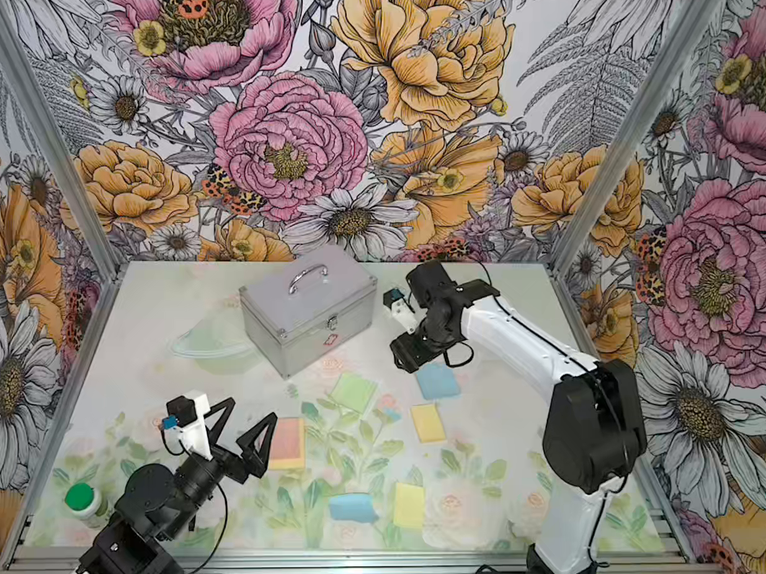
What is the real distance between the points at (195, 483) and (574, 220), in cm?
106.0
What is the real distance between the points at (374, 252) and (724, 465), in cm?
81.8
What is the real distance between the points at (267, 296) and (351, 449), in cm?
35.0
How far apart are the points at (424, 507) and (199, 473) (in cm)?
43.5
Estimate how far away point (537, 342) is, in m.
0.572
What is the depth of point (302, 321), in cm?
92.4
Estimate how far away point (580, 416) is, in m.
0.498
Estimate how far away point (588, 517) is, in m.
0.572
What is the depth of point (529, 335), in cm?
58.4
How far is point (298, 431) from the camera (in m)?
0.937
